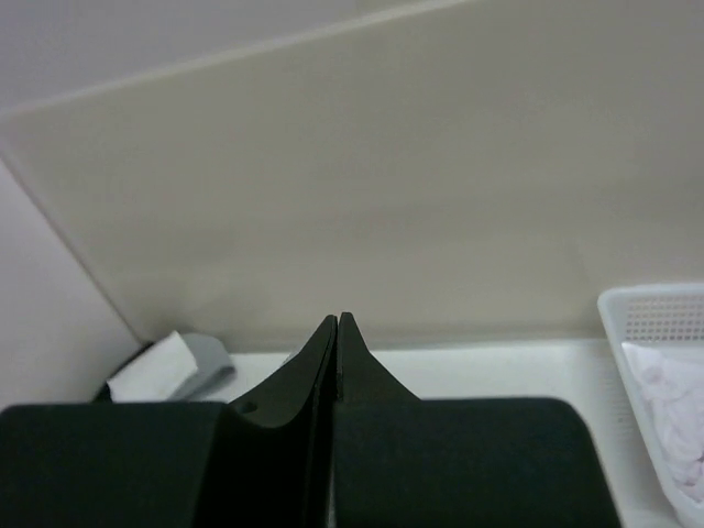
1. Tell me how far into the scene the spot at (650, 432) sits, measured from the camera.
50.4 cm
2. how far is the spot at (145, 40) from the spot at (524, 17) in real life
47.9 cm
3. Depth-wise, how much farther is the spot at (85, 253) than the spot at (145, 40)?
28.3 cm
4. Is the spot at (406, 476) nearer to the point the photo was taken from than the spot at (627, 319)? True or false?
true
